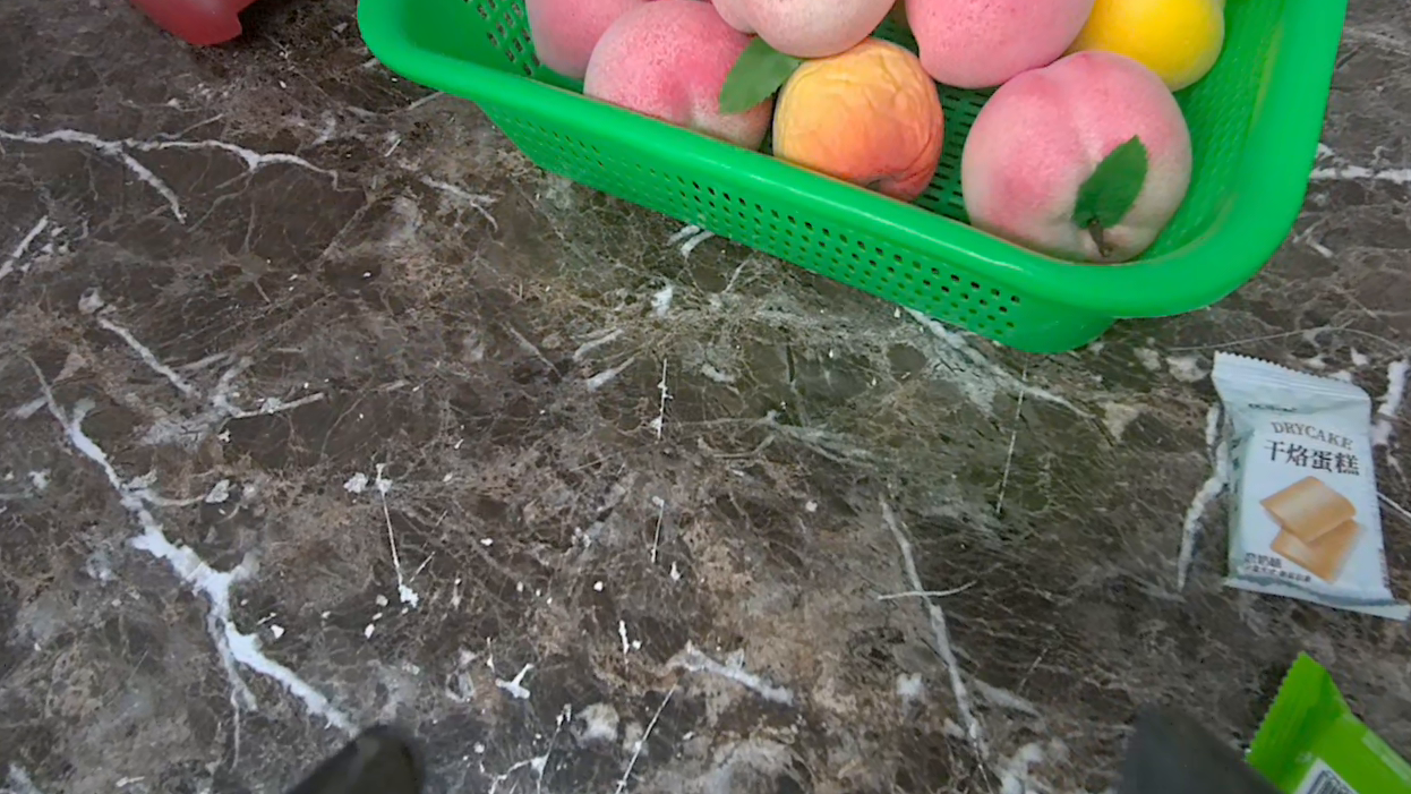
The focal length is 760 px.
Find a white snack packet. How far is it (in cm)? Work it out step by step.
Pixel: (1306, 541)
Opposite edges: (1303, 373), (1319, 603)
Size in pixels = sqrt((1319 - 1303)^2 + (603 - 373)^2) = 231 px
Real size ≈ 8.2 cm
Depth = focal length * real size / size in pixels = 760 * 8.2 / 231 = 27.0 cm
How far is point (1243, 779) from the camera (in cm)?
8.0
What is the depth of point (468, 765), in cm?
26.7
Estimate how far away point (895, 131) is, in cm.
30.5
